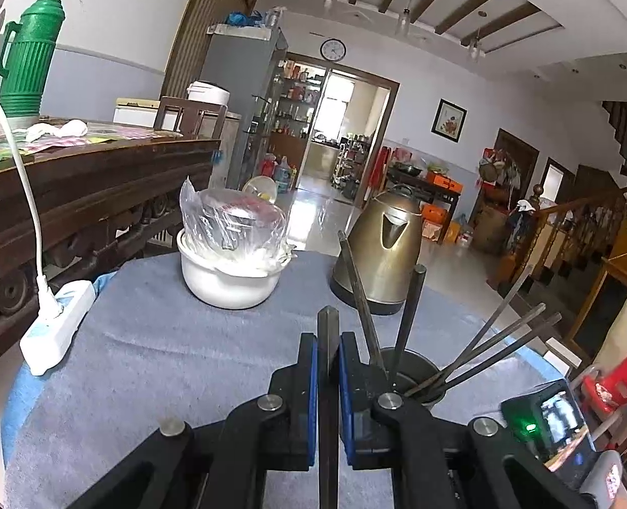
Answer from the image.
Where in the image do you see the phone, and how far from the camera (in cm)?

x=557, y=421, 15.1 centimeters

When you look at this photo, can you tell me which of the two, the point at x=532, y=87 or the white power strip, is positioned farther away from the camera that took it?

The point at x=532, y=87

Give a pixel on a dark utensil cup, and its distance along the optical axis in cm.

x=412, y=373, 28.9 centimeters

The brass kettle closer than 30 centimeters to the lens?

No

